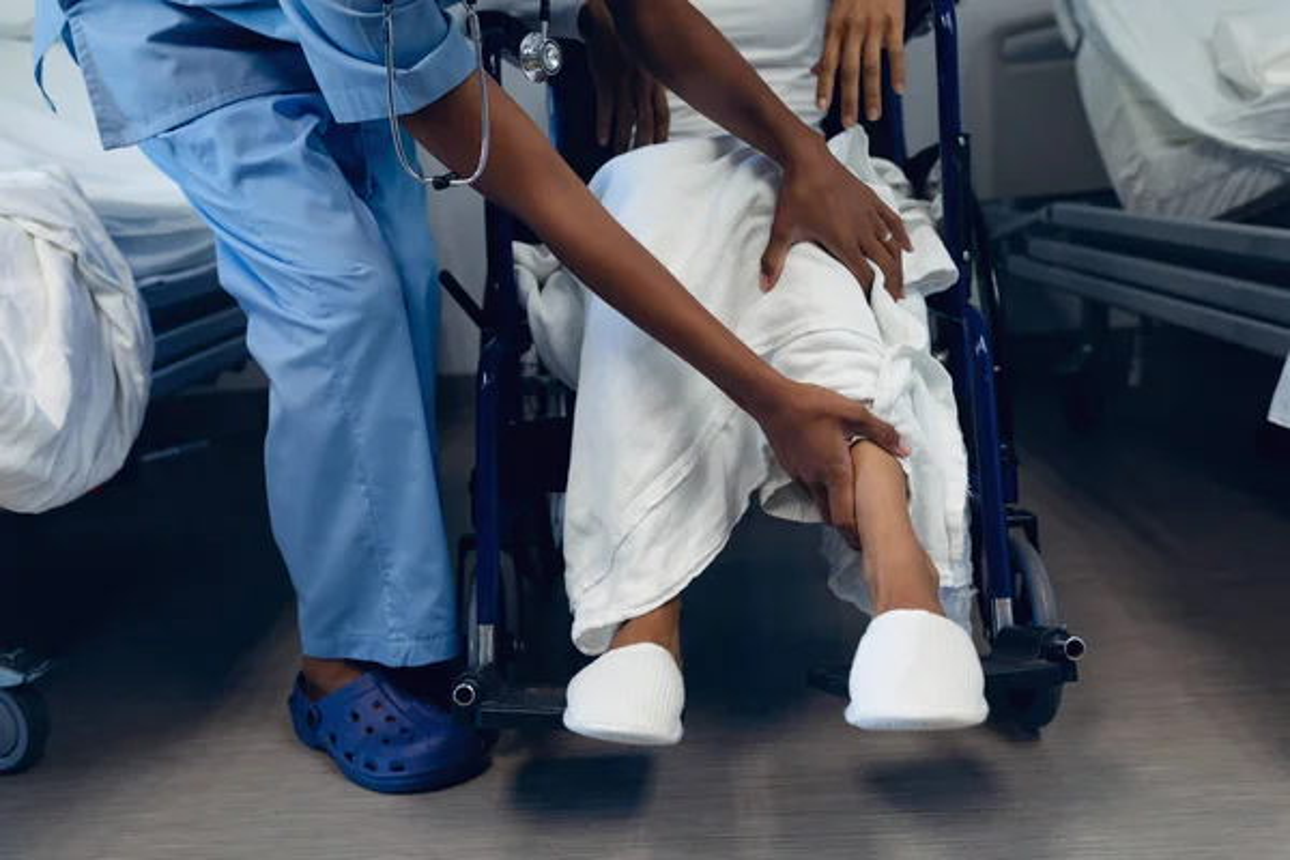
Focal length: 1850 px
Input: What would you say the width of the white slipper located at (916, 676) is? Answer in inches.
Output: 5
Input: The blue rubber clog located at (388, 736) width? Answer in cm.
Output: 12
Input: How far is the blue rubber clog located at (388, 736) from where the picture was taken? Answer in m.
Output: 2.14
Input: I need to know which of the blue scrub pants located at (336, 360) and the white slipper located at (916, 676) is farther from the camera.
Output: blue scrub pants
